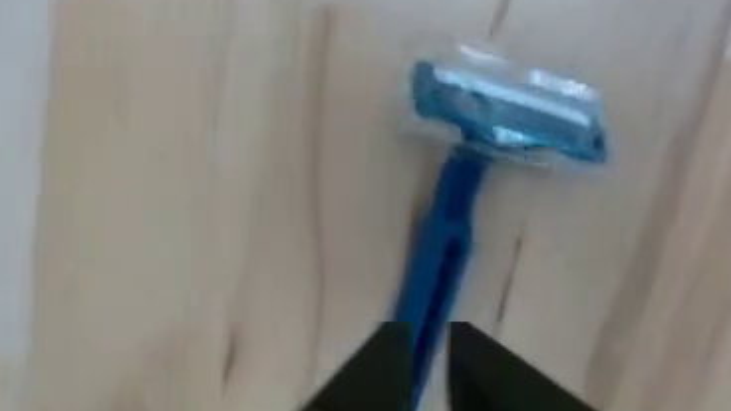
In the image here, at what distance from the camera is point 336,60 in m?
0.132

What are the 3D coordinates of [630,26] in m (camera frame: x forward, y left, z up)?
(0.132, -0.054, 0.036)

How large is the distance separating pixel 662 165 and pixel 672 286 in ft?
0.091

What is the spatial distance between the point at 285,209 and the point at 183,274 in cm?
2.7

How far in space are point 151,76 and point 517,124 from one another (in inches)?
2.90

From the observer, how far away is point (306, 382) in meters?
0.145

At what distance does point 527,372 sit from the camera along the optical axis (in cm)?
8.3

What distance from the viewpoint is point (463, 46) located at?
132 mm

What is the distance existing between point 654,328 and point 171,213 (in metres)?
0.110

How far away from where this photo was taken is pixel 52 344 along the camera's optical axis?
0.142 m

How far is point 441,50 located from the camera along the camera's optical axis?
0.433 feet

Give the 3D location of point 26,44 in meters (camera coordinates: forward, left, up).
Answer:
(0.130, 0.068, 0.032)

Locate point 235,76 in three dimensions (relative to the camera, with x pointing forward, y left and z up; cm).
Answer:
(13.2, 2.6, 2.6)

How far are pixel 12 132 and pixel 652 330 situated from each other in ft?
0.476

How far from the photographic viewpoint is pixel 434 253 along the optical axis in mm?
133

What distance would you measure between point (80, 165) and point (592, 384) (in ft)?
0.404

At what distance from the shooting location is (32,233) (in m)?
0.137

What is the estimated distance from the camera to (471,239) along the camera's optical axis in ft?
0.446
